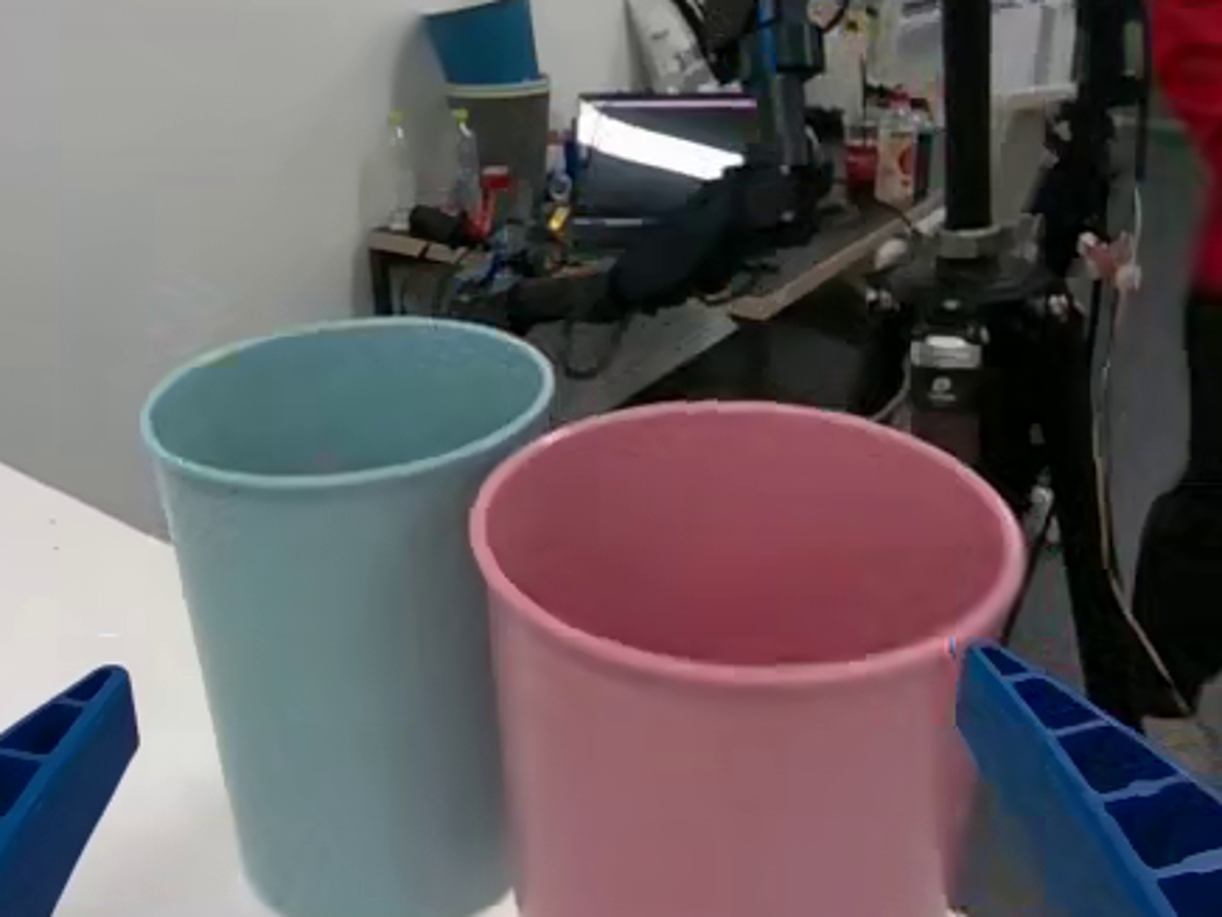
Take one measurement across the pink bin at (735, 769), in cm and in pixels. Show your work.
Physical size ≈ 13.4 cm
Edge pixels: (505, 758), (953, 848)
Size in pixels = √((953 - 505)² + (848 - 758)²) = 457 px
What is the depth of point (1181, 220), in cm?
437.5
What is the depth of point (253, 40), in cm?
169.1
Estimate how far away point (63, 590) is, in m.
0.717
